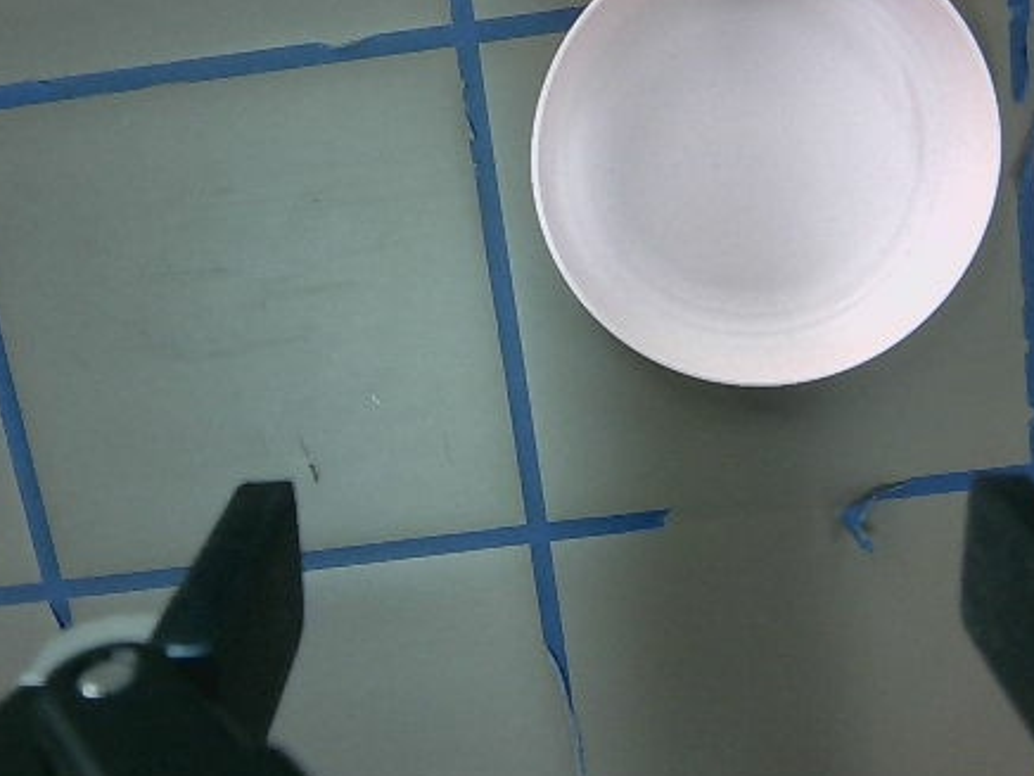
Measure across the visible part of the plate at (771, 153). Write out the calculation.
True size ≈ 19.6 cm
Edge pixels: (532, 153), (1001, 153)
Size in the image = 1001 - 532 = 469 px
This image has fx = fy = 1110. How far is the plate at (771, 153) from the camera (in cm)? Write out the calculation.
Depth = focal length × true size / size in the image = 1110 × 19.6 / 469 = 46.4 cm
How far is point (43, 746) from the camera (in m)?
0.092
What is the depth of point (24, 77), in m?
0.489
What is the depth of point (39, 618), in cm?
54.1
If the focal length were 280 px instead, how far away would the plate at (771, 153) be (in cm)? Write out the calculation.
Depth = focal length × true size / size in the image = 280 × 19.6 / 469 = 11.7 cm
